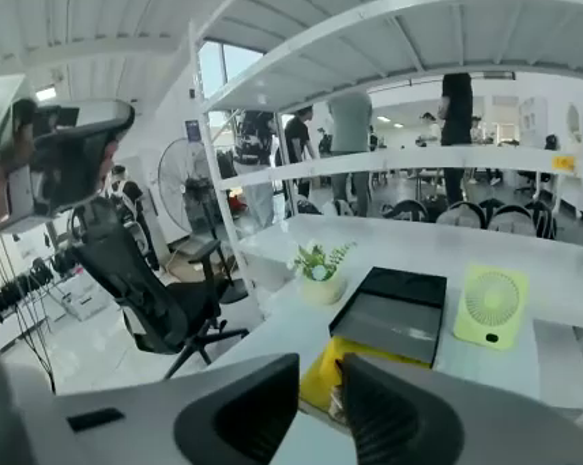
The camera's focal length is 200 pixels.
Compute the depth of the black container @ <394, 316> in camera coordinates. 367 mm
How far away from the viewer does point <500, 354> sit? 238 mm
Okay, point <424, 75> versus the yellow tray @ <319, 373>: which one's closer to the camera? The yellow tray @ <319, 373>
